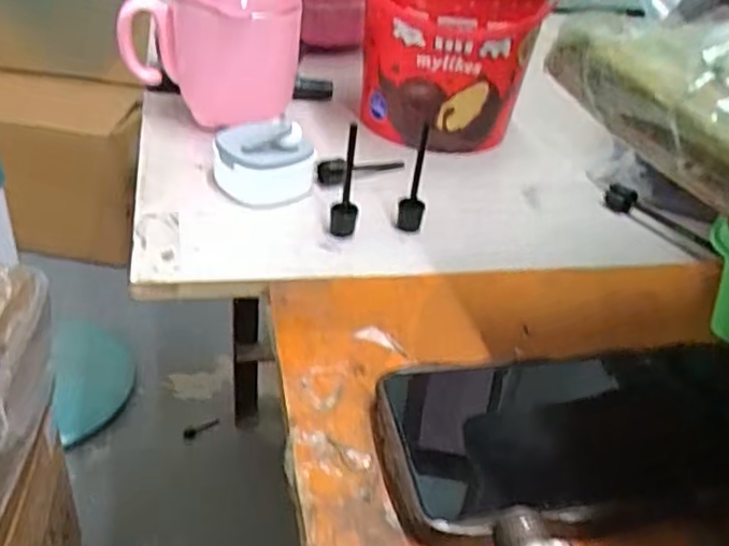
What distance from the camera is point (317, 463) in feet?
0.89

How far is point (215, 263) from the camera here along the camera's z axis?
36.9 centimetres

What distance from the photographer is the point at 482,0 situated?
441 mm

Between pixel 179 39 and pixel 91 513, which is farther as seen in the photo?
pixel 91 513

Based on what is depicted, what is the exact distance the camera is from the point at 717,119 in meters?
0.21

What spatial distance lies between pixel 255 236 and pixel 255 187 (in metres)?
0.04

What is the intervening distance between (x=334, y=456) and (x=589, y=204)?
0.890ft

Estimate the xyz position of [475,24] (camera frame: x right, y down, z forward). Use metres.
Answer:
(0.067, -0.150, 0.445)

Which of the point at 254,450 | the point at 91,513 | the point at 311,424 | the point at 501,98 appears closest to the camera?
the point at 311,424

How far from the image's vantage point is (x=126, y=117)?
1.46 m

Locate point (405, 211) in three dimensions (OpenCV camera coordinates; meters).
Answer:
(0.023, -0.034, 0.408)

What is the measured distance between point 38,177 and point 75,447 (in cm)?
62.4

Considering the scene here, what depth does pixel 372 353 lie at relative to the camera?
32.1 cm

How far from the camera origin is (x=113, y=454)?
1154mm

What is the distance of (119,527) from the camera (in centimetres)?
106.1

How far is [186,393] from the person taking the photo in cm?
127.2

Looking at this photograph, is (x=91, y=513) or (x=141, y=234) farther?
(x=91, y=513)

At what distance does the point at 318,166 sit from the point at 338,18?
21.2 cm

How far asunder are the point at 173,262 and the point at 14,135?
4.046 ft

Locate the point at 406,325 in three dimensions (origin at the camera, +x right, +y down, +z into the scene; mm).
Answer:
(20, 24, 341)

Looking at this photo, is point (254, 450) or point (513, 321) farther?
point (254, 450)

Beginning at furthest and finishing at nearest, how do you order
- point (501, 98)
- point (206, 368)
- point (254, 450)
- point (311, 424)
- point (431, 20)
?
point (206, 368), point (254, 450), point (501, 98), point (431, 20), point (311, 424)

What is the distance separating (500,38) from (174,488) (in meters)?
0.90
